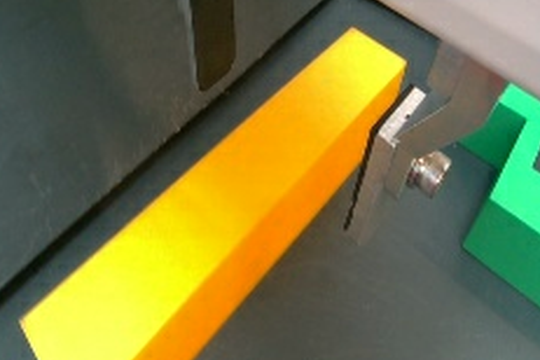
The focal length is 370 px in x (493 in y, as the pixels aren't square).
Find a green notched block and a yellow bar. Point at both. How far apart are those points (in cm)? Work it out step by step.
Green notched block: pixel (517, 232), depth: about 16.1 cm
Yellow bar: pixel (118, 333), depth: about 12.5 cm
Offset in the image plane: about 16.5 cm
Depth offset = 16.1 - 12.5 = 3.6 cm
Straight-line distance = sqrt(offset in the image plane^2 + depth offset^2) = sqrt(16.5^2 + 3.6^2) = 16.9 cm
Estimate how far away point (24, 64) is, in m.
0.170
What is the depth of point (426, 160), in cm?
11.4
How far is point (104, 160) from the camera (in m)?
0.190
